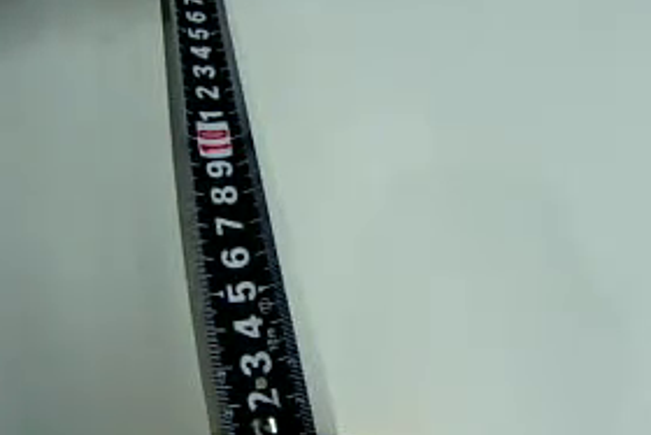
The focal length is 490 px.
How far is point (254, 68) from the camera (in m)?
0.179
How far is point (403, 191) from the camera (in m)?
0.157
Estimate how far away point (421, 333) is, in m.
0.138
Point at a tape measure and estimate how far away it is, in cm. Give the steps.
Position in the image: (240, 310)
Edge pixels: (185, 222), (265, 206)
Apparent size = sqrt((265 - 185)^2 + (222 - 206)^2) = 82 px
Physical size ≈ 2.3 cm
Distance from the camera = focal length * physical size / apparent size = 490 * 2.3 / 82 = 13.7 cm
